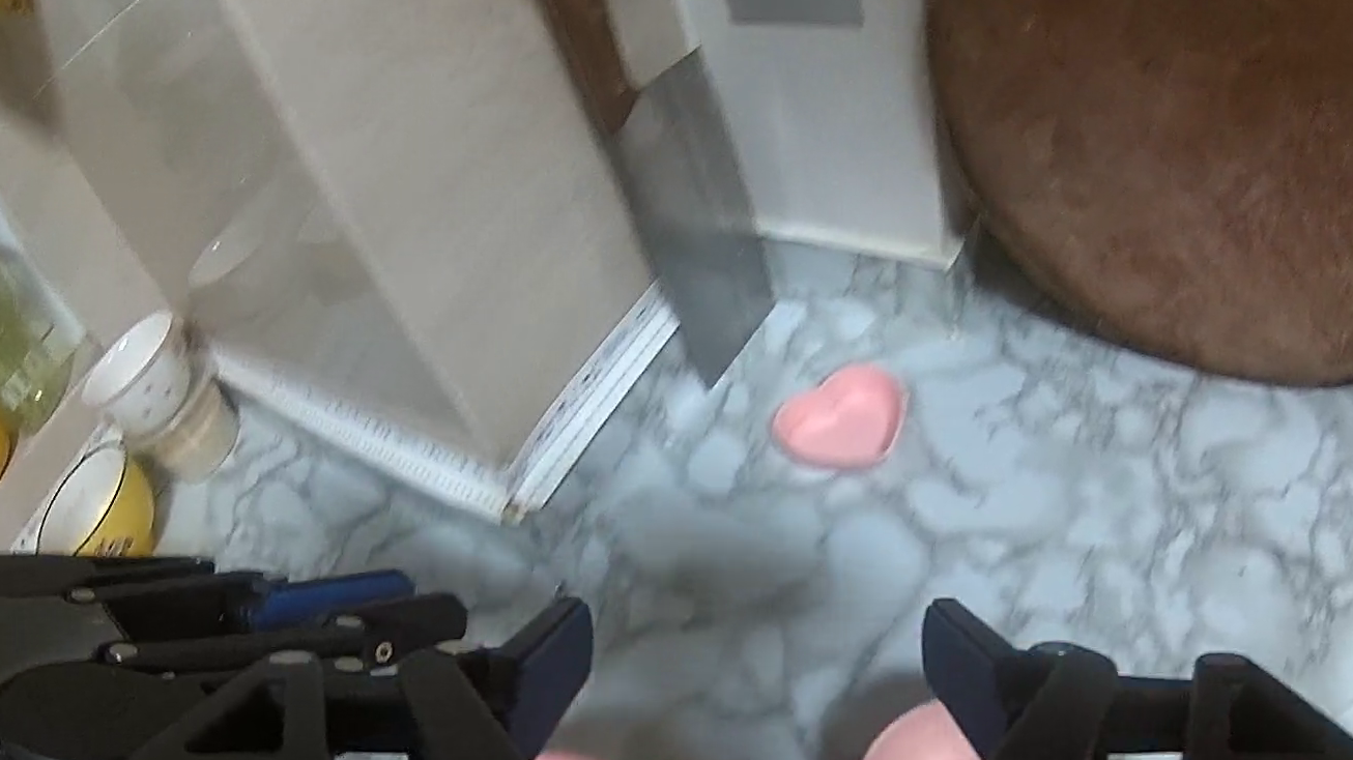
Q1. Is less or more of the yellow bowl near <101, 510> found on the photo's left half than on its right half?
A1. more

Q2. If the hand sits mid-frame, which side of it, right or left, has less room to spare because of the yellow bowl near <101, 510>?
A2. left

